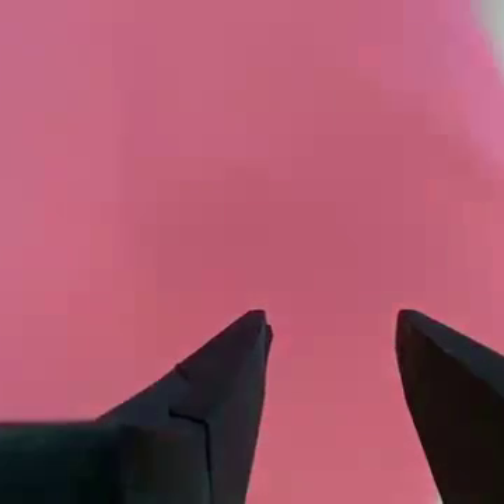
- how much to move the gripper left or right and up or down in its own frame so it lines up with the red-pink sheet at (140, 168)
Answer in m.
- Left: 0.061 m, up: 0.031 m.
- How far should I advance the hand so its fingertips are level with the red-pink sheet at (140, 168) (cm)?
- Approximately 5.4 cm.
